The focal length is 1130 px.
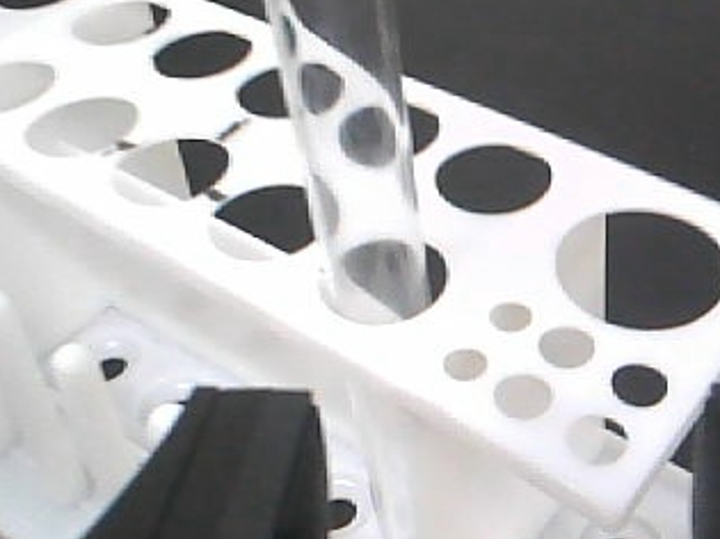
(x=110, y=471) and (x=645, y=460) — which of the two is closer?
(x=645, y=460)

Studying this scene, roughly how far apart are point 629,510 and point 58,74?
0.173 m

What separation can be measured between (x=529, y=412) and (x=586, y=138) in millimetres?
218

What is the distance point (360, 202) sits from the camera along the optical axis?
0.609 ft

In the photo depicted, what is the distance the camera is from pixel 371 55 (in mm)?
167

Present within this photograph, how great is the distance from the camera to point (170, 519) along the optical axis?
0.097 metres

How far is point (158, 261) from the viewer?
226 millimetres

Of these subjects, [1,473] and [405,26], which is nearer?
[1,473]

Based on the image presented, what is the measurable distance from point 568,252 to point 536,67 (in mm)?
221

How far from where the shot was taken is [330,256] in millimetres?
196

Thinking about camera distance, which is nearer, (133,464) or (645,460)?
(645,460)

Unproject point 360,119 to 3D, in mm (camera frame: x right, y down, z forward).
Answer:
(0, -23, 174)

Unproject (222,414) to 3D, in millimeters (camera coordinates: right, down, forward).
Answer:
(-13, 14, 112)

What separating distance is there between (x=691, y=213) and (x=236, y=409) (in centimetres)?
12.9

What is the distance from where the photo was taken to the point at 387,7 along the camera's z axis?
165 mm

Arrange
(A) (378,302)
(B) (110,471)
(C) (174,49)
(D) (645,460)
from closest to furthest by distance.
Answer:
1. (D) (645,460)
2. (A) (378,302)
3. (B) (110,471)
4. (C) (174,49)

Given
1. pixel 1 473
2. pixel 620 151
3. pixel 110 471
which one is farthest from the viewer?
pixel 620 151

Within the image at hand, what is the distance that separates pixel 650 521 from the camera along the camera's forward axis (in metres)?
0.262

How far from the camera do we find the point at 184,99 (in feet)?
0.858

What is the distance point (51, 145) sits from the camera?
26.0cm

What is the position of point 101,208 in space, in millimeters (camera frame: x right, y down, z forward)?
(-51, -12, 234)

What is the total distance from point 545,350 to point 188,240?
0.073 metres

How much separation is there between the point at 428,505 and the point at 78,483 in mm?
99
